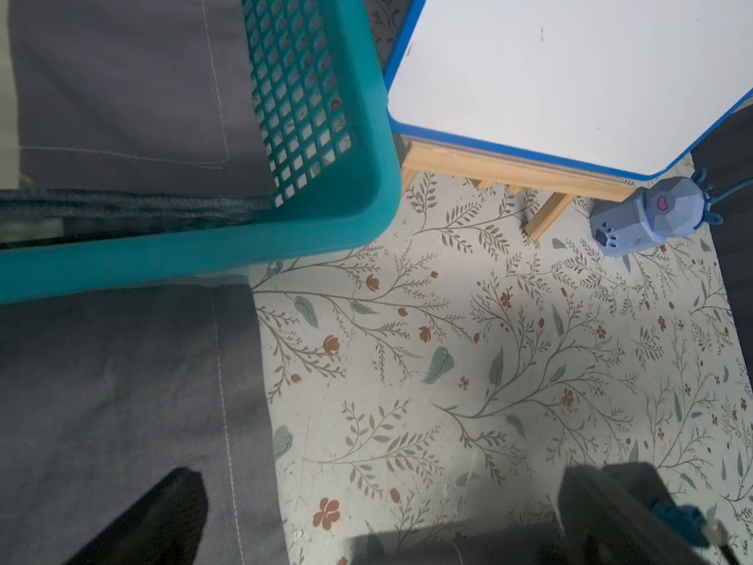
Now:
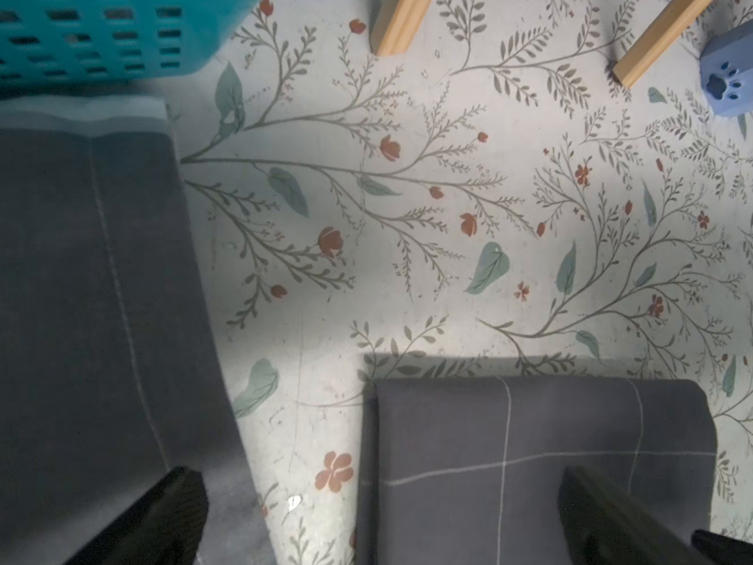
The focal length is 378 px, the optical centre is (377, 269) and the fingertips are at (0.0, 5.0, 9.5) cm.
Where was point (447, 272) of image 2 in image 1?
[409, 367]
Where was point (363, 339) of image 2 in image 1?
[350, 414]
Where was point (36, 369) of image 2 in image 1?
[173, 419]
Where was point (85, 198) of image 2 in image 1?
[208, 323]
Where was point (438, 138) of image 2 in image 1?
[404, 276]
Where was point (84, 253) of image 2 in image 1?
[205, 354]
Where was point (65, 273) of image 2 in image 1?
[194, 364]
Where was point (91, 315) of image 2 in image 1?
[204, 389]
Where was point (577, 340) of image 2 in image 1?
[506, 421]
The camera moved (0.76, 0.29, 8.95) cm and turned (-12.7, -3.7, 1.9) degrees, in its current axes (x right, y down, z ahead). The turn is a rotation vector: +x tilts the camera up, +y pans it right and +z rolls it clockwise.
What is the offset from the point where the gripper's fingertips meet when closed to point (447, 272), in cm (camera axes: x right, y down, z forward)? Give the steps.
Same point in image 1: (409, 367)
Lens distortion: small, but non-square pixels can throw off triangulation
Estimated depth ≈ 19.0 cm
Right of the camera = (x − centre x) × depth / focal length = (447 − 377) × 19.0 / 378 = 3.5 cm
Down from the camera = (y − centre y) × depth / focal length = (272 − 269) × 19.0 / 378 = 0.2 cm
Offset = (right, down, depth) − fingertips = (3.5, 0.2, 19.0) − (0.0, 5.0, 9.5) = (3.5, -4.8, 9.5) cm
Between the fingers? no
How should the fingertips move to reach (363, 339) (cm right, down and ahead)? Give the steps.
Same point in image 1: (350, 414)
Lens distortion: small
Without the rotation = (350, 414) rotated by (12.7, 3.7, -1.9) degrees = (379, 324)
Disparity in x = 379 − 363 = 16 px
Pixels from centre = 379 − 377 = 2 px
Depth = (focal length × move right − pixels from centre × move ahead) / disparity = (378 × 0.76 − 2 × 8.95) / 16 = (287.28 − 17.9) / 16 = 269.38 / 16 = 16.8 cm
Right of the camera ≈ -0.7 cm
Down from the camera ≈ 2.9 cm
Offset = (right, down, depth) − fingertips = (-0.7, 2.9, 16.8) − (0.0, 5.0, 9.5) = (-0.7, -2.1, 7.3) cm
Between the fingers? no
